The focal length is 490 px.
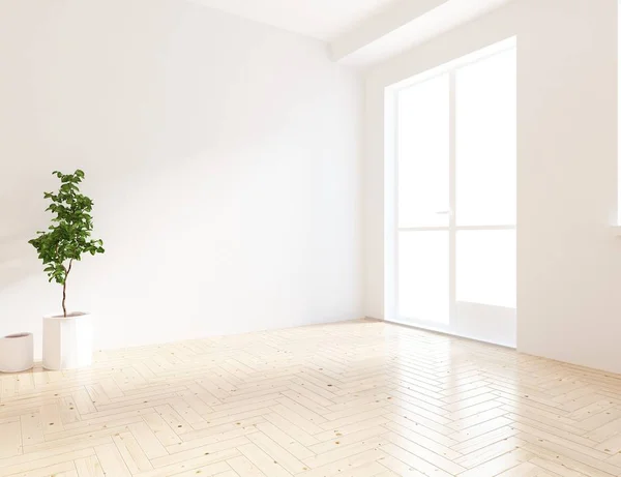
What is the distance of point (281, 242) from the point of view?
503 centimetres

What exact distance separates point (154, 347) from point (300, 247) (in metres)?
1.78

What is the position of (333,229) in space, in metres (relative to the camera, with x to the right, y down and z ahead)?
(0.26, -0.10, 5.43)

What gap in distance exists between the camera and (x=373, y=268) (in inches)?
219

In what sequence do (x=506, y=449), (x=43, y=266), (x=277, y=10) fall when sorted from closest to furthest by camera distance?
(x=506, y=449) → (x=43, y=266) → (x=277, y=10)

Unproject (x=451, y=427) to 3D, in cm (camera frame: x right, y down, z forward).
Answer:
(70, 94, 240)

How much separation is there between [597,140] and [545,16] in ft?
3.70

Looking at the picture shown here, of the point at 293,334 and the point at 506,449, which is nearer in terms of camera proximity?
the point at 506,449

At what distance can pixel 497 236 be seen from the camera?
14.3 feet

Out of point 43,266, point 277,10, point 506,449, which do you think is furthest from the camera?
point 277,10

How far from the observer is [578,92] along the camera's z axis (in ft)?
11.8

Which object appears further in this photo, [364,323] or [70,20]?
[364,323]

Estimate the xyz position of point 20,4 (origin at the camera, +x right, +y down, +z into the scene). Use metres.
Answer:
(-2.23, -1.80, 3.73)

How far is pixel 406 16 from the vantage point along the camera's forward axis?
4469 millimetres

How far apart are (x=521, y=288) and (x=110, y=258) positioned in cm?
343

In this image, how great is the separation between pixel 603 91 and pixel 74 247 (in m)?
3.93

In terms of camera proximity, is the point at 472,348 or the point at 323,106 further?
the point at 323,106

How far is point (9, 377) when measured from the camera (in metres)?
3.34

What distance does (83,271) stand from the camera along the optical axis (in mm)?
3975

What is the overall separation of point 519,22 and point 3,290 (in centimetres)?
461

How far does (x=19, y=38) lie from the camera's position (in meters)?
3.73

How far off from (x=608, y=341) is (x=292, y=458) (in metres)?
2.56

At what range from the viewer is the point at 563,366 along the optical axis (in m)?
3.54
